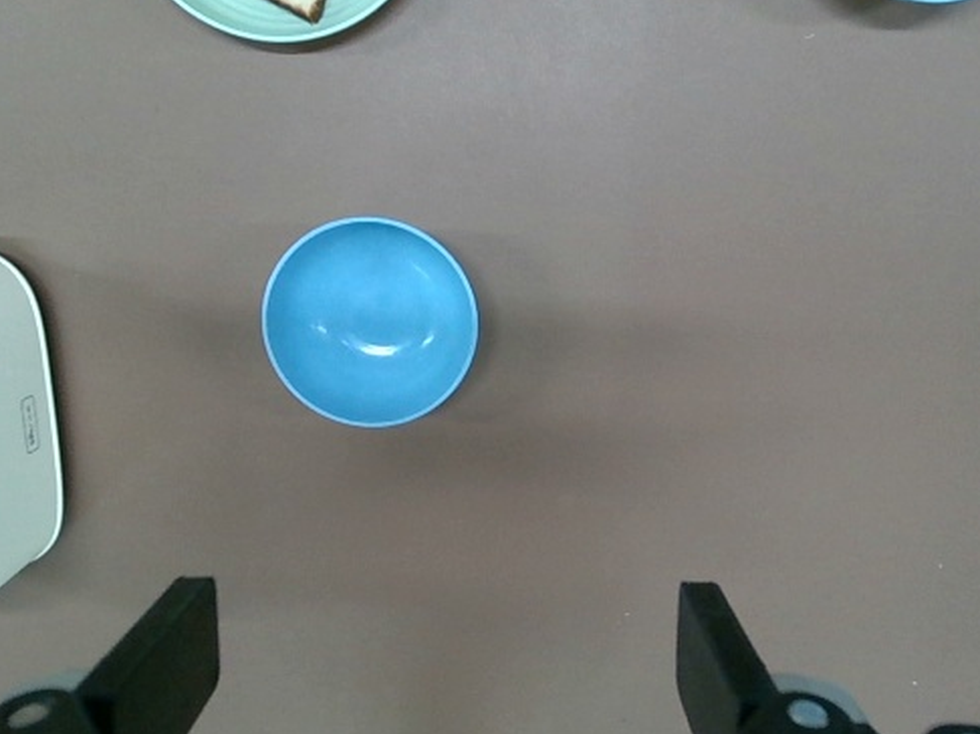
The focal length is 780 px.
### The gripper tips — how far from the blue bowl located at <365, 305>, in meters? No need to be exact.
0.38 m.

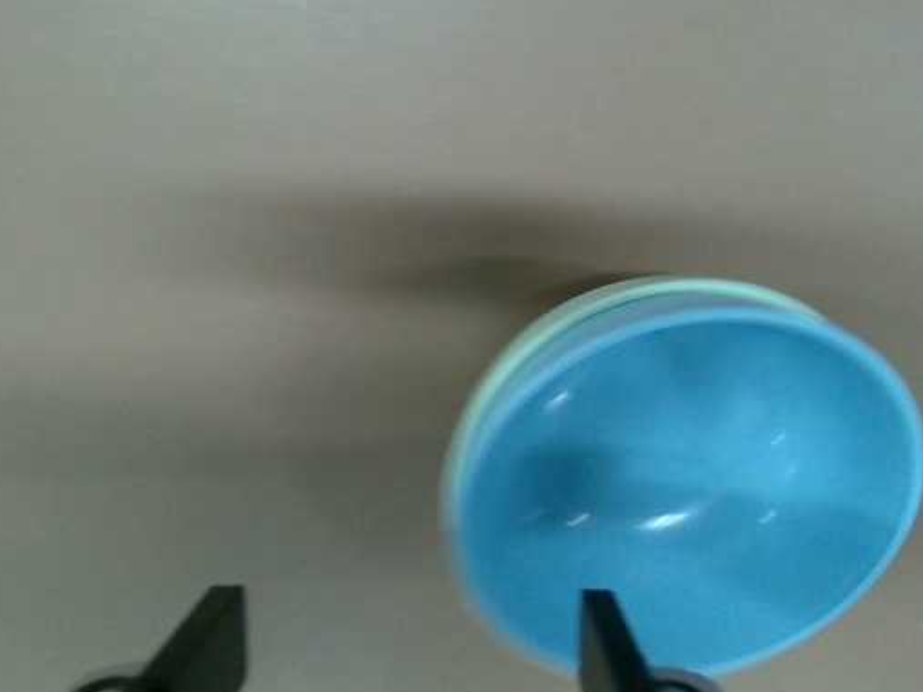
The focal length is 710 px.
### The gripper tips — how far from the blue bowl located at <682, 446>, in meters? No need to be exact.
0.13 m.

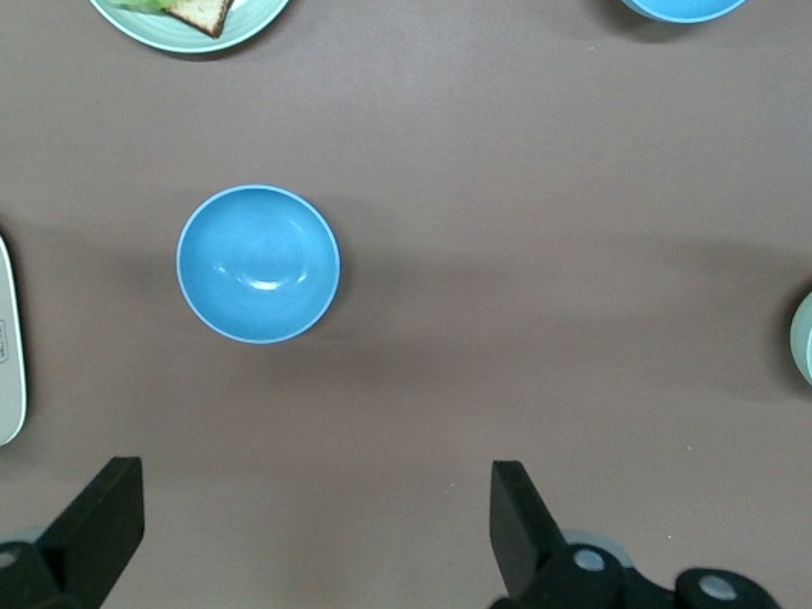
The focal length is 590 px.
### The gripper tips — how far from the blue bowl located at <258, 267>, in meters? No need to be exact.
0.38 m.

